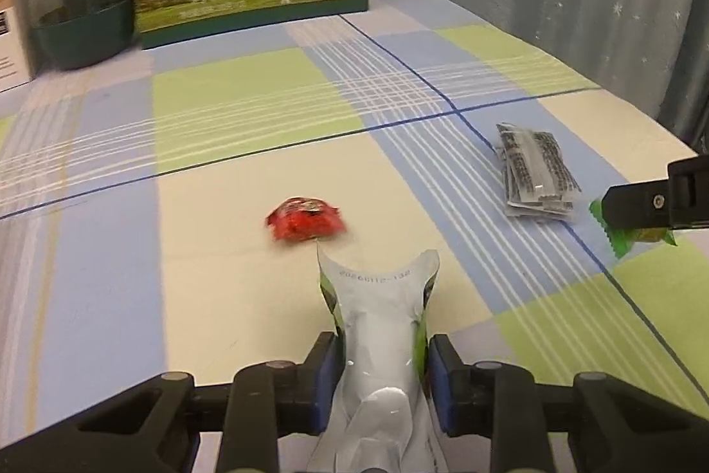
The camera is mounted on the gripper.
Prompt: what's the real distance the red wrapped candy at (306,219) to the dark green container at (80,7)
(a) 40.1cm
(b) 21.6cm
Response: (a) 40.1cm

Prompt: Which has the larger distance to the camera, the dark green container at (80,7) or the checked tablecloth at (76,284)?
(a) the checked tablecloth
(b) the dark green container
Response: (b) the dark green container

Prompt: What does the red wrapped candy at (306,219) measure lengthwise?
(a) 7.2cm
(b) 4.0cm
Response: (b) 4.0cm

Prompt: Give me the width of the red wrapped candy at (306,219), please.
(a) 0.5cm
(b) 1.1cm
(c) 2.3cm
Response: (c) 2.3cm

